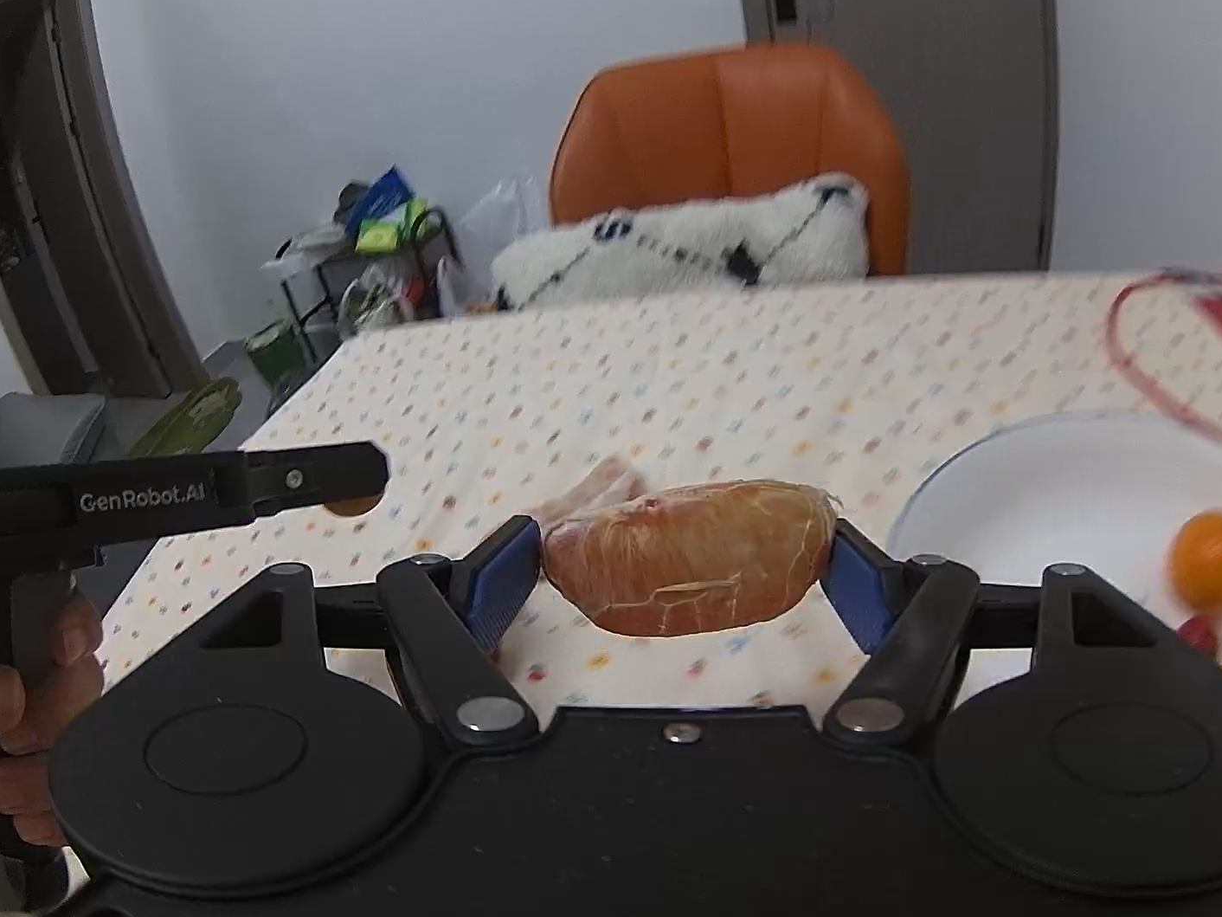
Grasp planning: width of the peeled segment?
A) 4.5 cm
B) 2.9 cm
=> B
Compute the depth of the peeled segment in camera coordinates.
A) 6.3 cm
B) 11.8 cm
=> B
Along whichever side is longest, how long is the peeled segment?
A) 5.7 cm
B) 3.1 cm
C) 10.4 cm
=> A
